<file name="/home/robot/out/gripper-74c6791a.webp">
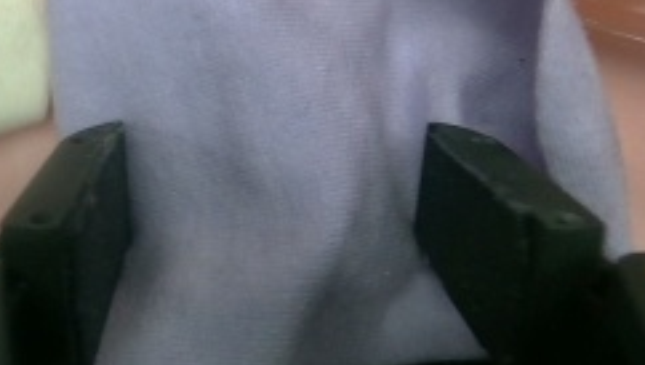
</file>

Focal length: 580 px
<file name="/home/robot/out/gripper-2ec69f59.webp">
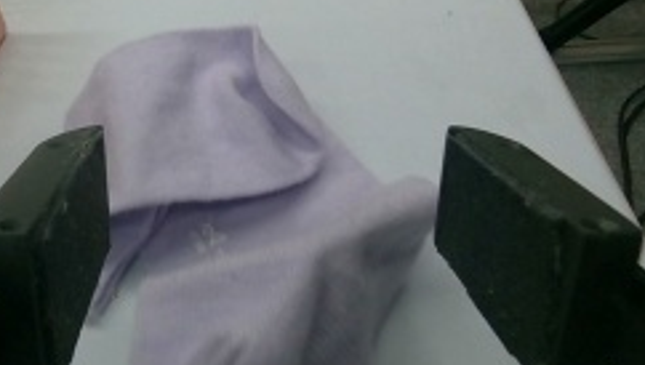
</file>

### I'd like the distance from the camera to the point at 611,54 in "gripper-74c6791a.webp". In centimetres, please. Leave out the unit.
12.3

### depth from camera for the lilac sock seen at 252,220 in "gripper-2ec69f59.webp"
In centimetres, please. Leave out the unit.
19.5

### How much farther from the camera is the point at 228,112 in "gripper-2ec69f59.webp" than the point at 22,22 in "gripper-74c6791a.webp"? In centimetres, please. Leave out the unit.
11.3

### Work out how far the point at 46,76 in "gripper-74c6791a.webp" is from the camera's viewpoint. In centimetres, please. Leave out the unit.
8.8

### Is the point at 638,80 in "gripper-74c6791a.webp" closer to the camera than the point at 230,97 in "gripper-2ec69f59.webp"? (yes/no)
yes

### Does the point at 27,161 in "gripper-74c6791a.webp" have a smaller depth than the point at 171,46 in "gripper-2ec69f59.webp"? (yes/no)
yes

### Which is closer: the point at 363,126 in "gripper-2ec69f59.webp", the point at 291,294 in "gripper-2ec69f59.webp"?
point at 291,294 in "gripper-2ec69f59.webp"

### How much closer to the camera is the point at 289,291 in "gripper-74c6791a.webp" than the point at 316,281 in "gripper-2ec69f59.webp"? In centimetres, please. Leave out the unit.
5.3

